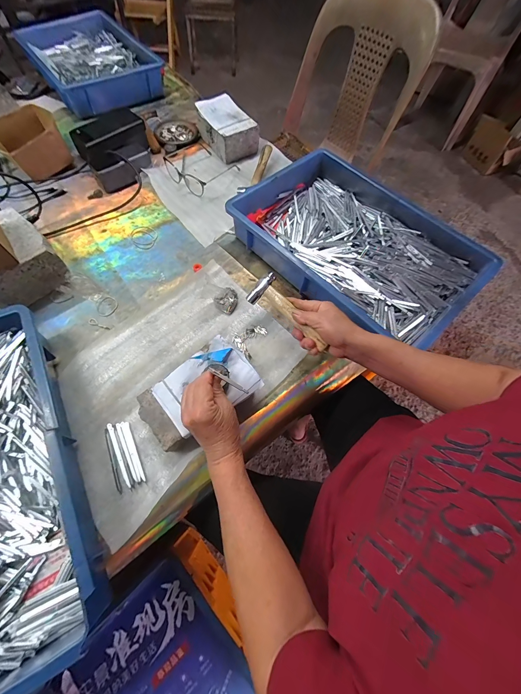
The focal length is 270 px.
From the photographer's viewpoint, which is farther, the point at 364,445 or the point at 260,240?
the point at 260,240

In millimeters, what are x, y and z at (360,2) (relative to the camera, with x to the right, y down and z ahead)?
(233, -820, 665)

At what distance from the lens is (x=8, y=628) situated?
0.29 m

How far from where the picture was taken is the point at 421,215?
20.96 inches

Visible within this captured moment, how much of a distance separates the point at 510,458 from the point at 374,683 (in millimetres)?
169

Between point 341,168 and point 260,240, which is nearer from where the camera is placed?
point 260,240

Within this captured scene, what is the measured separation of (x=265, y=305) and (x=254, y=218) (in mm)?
210

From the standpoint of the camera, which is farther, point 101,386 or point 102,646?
point 102,646

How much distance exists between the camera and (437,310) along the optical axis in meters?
0.48

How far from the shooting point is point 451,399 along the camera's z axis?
352 mm

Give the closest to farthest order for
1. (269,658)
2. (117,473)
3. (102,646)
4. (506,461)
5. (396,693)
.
(396,693) → (506,461) → (269,658) → (117,473) → (102,646)

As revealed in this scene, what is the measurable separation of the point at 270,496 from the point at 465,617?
14.41 inches

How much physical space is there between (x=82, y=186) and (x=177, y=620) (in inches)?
36.18

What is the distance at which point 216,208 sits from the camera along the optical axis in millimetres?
609

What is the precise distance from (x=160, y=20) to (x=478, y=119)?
1842 mm

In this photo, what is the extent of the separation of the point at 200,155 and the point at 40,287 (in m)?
0.49

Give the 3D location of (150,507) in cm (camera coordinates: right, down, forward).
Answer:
(-14.6, 21.1, 35.4)

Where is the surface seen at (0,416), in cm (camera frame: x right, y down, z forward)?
(-35.1, 9.2, 35.1)

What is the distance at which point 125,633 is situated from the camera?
0.49m

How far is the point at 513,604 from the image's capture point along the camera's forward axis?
6.12 inches

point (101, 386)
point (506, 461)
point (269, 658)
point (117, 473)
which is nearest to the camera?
point (506, 461)

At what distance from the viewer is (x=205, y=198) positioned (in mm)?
622

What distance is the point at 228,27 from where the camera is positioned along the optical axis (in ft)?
5.48
